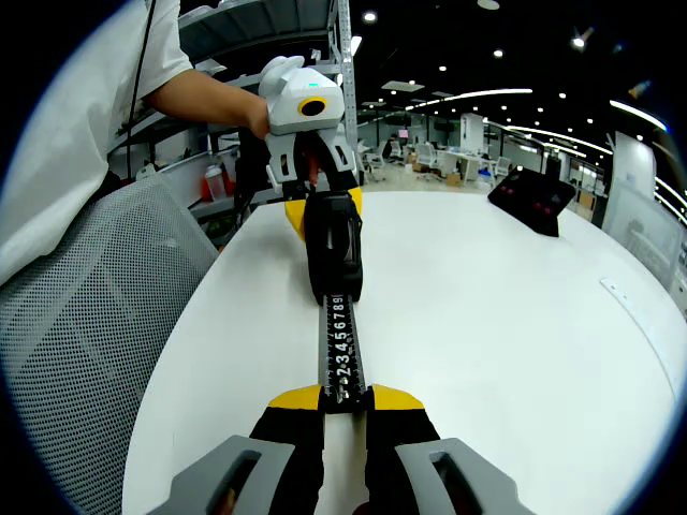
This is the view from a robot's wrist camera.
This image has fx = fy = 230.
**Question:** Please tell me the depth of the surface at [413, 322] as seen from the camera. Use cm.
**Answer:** ~17.4 cm

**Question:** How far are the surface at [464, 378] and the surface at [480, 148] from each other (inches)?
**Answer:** ~233.1 in

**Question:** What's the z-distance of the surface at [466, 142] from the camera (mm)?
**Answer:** ~4207 mm

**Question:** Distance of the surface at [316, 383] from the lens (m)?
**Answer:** ~0.131 m

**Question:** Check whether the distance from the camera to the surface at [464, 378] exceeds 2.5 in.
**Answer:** Yes

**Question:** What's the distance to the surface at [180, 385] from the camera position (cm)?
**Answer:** ~11.9 cm

